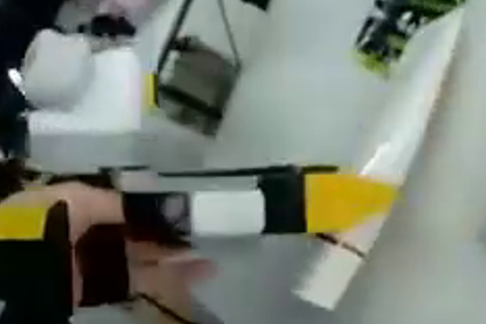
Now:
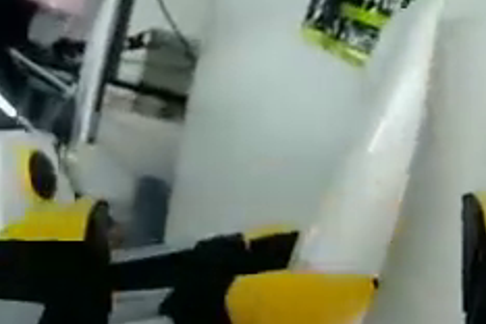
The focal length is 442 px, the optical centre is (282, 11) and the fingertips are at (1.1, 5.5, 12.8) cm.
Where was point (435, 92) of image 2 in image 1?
[447, 105]
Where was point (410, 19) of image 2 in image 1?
[428, 42]
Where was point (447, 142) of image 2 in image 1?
[446, 143]
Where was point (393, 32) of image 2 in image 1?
[413, 50]
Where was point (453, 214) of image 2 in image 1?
[444, 195]
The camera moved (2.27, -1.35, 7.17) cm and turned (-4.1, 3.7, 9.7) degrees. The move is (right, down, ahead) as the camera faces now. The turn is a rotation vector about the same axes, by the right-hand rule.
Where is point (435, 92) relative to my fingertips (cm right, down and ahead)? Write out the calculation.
In image 1: (447, 105)
Lens distortion: large, but it mostly cancels out here
Without the rotation = (447, 105) rotated by (4.1, -3.7, -9.7) degrees = (424, 45)
Parallax in y = 45 - 92 = -47 px
Pixels from centre = 45 - 11 = 34 px
Depth = (focal length * move down - pixels from centre * move ahead) / parallax = (442 * (-1.35) - 34 * 7.17) / (-47) = (-596.7 - 243.78) / (-47) = -840.48 / (-47) = 17.9 cm
Right of the camera: about 6.5 cm
Down from the camera: about 3.5 cm
Offset = (right, down, depth) - fingertips = (6.5, 3.5, 17.9) - (1.1, 5.5, 12.8) = (5.4, -2.0, 5.1) cm
Between the fingers? no
